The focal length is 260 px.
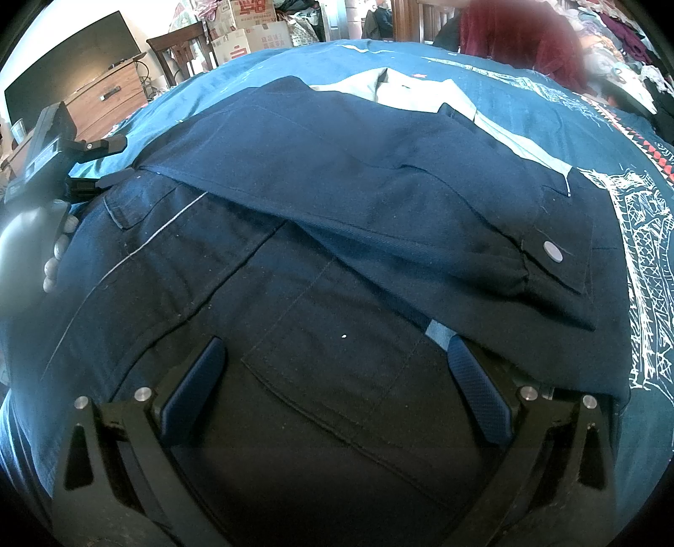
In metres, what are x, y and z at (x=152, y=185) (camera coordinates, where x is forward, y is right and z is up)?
(0.187, -0.169, 0.076)

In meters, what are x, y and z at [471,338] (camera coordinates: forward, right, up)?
(0.090, 0.056, -0.029)

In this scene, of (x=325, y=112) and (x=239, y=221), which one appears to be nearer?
(x=239, y=221)

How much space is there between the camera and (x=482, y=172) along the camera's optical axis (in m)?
0.139

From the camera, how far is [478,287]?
0.101 metres

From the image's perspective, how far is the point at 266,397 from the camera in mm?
90

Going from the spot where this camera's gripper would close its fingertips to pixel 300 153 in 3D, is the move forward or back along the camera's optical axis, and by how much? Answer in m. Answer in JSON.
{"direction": "forward", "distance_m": 0.037}

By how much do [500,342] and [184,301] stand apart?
0.505 feet

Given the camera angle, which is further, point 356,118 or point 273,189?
point 356,118

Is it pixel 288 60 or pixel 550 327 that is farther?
pixel 288 60

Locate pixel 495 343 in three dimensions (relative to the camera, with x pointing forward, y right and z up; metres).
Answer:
(0.086, 0.066, -0.031)

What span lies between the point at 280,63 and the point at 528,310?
624 mm

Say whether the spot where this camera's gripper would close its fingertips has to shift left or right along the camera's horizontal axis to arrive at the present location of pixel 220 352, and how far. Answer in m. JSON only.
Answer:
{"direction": "left", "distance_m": 0.049}

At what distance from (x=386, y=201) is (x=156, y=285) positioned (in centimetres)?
14.3

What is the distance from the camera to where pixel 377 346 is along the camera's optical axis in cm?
10.2

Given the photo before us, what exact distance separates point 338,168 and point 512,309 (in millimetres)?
128

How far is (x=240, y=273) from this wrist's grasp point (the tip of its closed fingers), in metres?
0.060

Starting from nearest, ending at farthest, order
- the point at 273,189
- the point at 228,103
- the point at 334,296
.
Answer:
the point at 334,296 → the point at 273,189 → the point at 228,103

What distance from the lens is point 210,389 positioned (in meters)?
0.086

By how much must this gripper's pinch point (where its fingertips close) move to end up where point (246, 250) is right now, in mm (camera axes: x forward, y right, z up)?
(10, -50, 45)

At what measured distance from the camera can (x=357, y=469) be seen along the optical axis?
67 millimetres

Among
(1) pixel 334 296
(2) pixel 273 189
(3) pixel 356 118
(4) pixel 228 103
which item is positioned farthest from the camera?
(4) pixel 228 103

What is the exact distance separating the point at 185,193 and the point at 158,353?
4.98 inches

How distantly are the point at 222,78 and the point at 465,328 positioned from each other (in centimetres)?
62.9

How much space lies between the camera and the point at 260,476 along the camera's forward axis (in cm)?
6.3

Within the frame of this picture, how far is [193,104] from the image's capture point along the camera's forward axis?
34.2 centimetres

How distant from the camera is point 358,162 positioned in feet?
0.522
